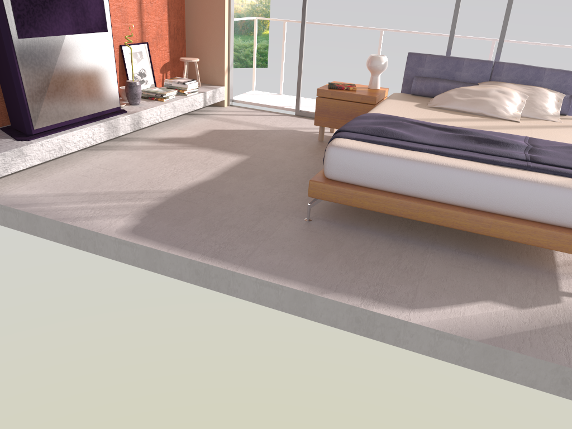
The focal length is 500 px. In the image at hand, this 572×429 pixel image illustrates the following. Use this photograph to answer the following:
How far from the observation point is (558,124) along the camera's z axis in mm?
4226

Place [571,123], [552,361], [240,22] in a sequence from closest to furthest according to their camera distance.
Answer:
[552,361], [571,123], [240,22]

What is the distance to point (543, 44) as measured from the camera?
562 centimetres

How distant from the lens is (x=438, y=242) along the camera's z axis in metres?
3.35

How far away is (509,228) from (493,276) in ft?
1.01

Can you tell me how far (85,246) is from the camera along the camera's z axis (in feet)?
10.8

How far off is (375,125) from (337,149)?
57cm

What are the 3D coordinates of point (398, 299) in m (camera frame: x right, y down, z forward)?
(0.61, 0.46, 2.70)

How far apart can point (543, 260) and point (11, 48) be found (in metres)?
4.05

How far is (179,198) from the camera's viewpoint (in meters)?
3.77

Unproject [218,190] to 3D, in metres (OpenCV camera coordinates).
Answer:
(-0.54, -0.19, 3.95)

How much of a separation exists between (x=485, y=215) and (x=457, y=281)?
46cm

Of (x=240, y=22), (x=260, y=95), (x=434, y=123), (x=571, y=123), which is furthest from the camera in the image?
(x=240, y=22)

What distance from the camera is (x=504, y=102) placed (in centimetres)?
436

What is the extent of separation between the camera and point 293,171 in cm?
444

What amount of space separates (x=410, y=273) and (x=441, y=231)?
2.29ft

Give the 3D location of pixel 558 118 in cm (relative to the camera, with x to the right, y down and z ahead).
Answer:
(240, -85, 437)

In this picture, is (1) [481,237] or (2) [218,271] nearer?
(2) [218,271]

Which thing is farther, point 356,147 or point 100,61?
point 100,61

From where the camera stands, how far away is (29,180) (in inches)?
154

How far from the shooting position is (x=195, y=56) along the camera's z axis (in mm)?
6436

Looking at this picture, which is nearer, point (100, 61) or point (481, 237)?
point (481, 237)

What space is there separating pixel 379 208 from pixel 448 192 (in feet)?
1.46
